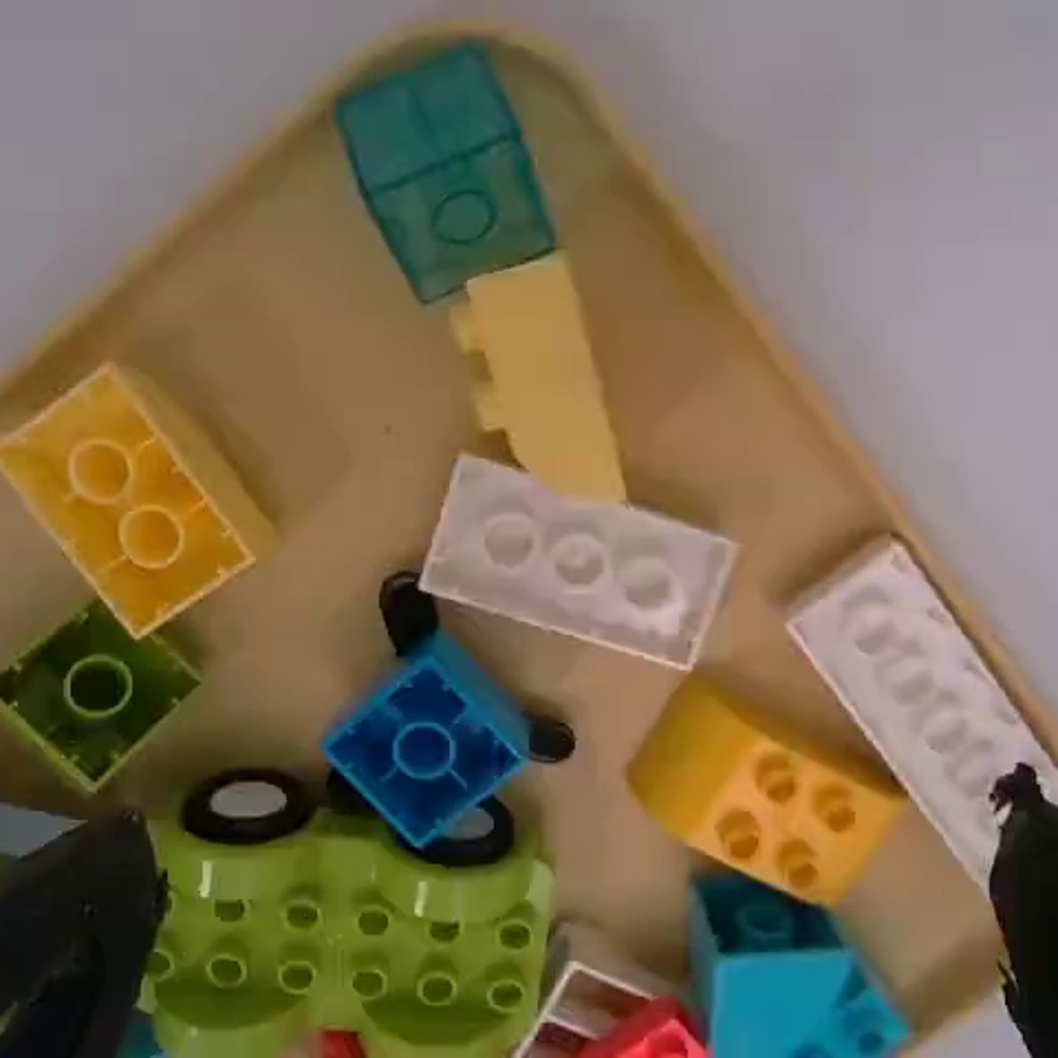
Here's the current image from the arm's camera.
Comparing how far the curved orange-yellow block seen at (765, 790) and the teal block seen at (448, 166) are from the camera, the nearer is the teal block.
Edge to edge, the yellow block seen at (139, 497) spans 49 millimetres.
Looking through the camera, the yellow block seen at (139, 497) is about 177 millimetres away.
